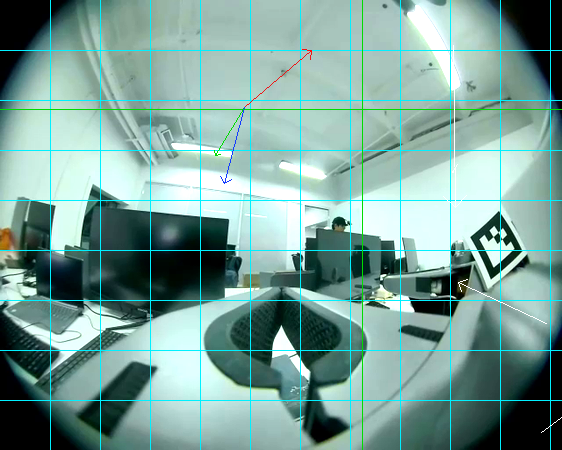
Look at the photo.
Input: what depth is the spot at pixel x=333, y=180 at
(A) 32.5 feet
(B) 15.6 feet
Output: B
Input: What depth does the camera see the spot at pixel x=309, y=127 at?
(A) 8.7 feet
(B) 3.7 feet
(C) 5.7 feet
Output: A
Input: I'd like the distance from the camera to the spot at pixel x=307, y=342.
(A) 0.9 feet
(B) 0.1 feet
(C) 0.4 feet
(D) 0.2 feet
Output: D
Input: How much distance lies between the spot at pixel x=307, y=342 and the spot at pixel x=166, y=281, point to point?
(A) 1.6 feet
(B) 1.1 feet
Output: A
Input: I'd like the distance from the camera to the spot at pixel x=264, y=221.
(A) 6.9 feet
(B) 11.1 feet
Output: B
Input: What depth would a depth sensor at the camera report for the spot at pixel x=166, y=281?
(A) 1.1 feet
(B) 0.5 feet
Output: A
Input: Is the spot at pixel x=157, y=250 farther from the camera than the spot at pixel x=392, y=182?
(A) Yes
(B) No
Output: B
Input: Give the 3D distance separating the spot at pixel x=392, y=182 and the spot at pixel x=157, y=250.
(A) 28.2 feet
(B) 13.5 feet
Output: B
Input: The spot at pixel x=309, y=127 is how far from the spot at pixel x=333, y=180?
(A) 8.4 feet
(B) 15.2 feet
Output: A
